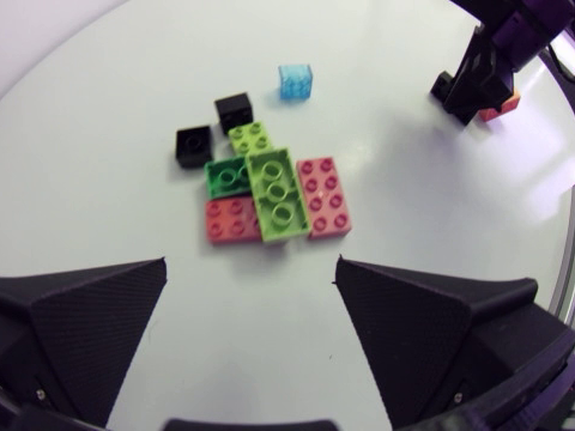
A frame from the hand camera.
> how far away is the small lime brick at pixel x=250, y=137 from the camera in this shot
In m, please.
The small lime brick at pixel x=250, y=137 sits about 0.222 m away.
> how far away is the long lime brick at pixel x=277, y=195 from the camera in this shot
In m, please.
The long lime brick at pixel x=277, y=195 sits about 0.189 m away.
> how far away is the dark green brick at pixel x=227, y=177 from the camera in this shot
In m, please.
The dark green brick at pixel x=227, y=177 sits about 0.211 m away.
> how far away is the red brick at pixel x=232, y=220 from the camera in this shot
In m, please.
The red brick at pixel x=232, y=220 sits about 0.197 m away.
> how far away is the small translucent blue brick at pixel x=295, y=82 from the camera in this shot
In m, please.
The small translucent blue brick at pixel x=295, y=82 sits about 0.241 m away.
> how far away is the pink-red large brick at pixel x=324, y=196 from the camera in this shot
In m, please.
The pink-red large brick at pixel x=324, y=196 sits about 0.205 m away.
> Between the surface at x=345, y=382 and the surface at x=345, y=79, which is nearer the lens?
the surface at x=345, y=382
